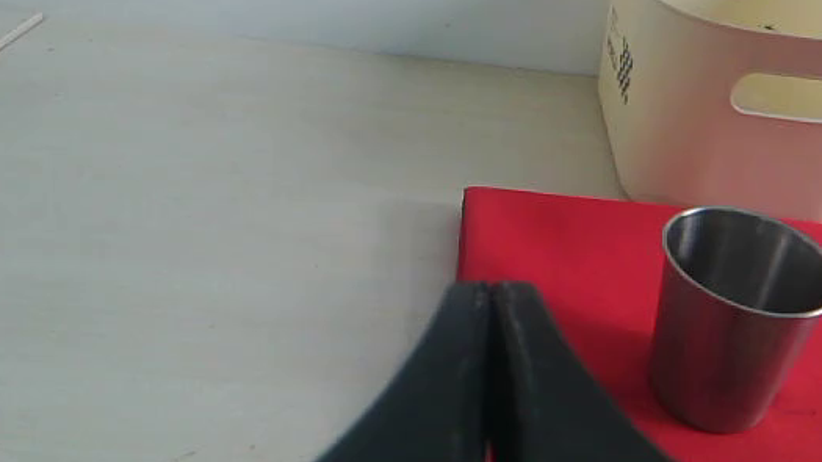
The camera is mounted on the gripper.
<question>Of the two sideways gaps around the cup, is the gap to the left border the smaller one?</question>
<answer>No</answer>
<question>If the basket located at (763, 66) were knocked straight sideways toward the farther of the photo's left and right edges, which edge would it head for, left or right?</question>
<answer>Left</answer>
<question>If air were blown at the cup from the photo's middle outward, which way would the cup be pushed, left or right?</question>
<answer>Right</answer>
